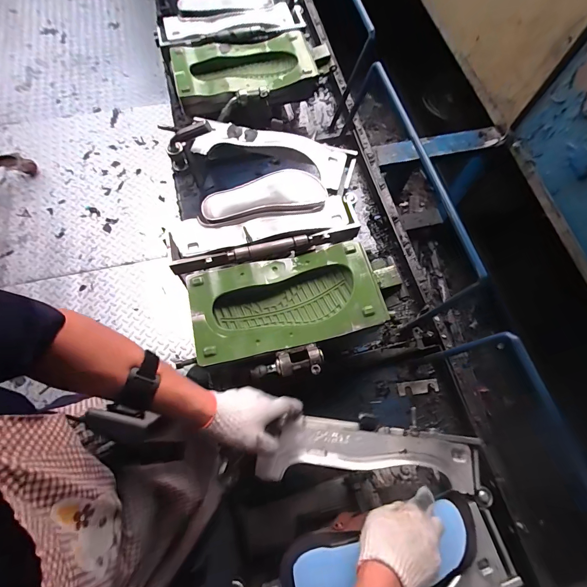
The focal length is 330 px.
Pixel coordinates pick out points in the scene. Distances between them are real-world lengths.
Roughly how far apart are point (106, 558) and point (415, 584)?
1.049 feet

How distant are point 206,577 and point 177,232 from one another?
1.52 m

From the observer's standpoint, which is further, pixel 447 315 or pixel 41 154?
pixel 41 154

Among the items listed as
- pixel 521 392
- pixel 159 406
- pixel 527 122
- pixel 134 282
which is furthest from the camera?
pixel 134 282

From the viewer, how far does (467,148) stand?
1124 mm

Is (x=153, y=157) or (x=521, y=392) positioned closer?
(x=521, y=392)

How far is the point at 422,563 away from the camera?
371 mm

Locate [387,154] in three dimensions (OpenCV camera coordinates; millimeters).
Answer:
(310, -457, 1113)

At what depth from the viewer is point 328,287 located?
0.64 meters

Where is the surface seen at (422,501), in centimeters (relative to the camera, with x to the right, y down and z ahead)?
(16.8, 27.0, 42.8)

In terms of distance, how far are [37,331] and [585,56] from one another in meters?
1.33

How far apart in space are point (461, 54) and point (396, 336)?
1187 millimetres

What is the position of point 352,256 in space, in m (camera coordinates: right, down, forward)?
(0.113, -0.071, 0.634)

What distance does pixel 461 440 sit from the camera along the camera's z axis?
536 mm

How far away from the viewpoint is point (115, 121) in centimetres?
214.8

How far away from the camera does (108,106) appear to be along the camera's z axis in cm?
220.1

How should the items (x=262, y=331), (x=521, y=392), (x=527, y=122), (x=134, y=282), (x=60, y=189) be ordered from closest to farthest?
(x=262, y=331) → (x=527, y=122) → (x=521, y=392) → (x=134, y=282) → (x=60, y=189)

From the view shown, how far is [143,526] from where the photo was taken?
430mm

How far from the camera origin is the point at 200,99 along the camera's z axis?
835mm

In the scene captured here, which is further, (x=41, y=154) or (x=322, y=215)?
(x=41, y=154)

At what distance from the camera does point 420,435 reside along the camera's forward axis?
0.53m

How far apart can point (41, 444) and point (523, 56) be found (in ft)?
4.95

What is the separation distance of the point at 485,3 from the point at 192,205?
4.096ft
